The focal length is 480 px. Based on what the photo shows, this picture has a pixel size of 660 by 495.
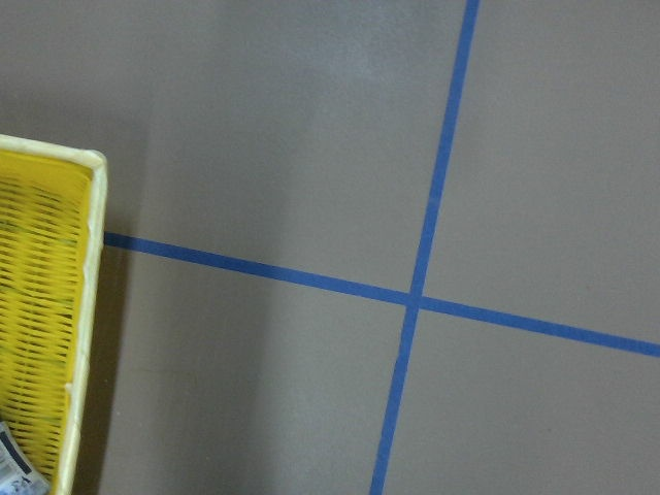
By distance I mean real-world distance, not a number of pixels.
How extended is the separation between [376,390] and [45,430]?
25.3 centimetres

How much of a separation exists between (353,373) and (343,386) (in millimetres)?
12

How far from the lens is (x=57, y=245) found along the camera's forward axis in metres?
0.355

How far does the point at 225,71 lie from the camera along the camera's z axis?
36.8 centimetres

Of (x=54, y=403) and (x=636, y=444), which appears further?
(x=636, y=444)

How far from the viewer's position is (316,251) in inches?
14.71

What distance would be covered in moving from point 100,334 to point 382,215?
0.236 m

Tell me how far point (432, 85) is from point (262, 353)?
0.250m

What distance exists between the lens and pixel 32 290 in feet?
1.169

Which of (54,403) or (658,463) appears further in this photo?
(658,463)

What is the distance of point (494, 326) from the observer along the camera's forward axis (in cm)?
38.1

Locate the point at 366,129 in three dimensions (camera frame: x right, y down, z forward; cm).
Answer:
(2.9, -9.2, 37.4)

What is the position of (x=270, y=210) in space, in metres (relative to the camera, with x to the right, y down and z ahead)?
(-0.046, -0.027, 0.371)

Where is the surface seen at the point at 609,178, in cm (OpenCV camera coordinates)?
(22.5, -5.4, 38.2)

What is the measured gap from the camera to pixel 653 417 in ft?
1.268

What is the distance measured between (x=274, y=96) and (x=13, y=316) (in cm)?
25.9

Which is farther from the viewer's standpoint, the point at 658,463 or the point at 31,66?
the point at 658,463

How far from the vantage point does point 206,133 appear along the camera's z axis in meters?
0.368

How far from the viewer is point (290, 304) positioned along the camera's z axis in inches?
14.67

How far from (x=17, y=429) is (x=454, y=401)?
13.20 inches

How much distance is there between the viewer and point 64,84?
1.194 ft
